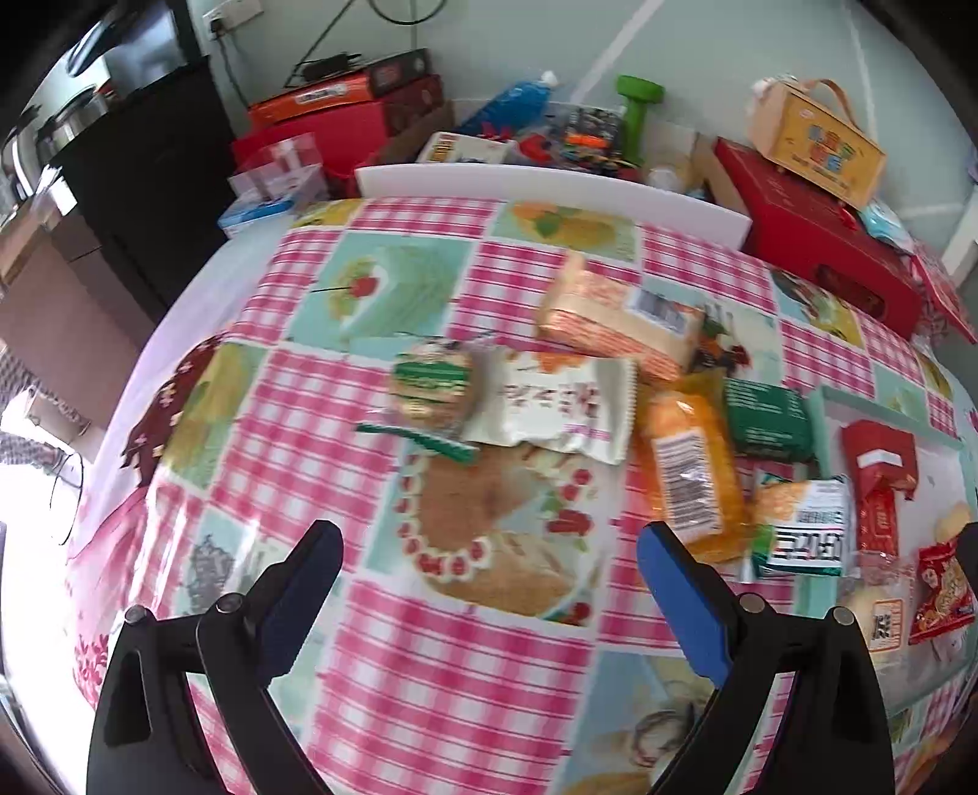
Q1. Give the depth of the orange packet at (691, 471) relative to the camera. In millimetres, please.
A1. 153

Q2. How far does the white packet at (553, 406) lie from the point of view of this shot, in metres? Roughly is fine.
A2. 0.19

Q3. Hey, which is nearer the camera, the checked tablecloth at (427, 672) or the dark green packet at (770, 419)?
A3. checked tablecloth

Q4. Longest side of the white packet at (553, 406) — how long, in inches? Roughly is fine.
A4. 3

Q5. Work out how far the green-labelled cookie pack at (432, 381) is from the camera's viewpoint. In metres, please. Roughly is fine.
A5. 0.20

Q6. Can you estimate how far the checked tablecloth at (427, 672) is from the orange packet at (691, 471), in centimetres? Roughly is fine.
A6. 16

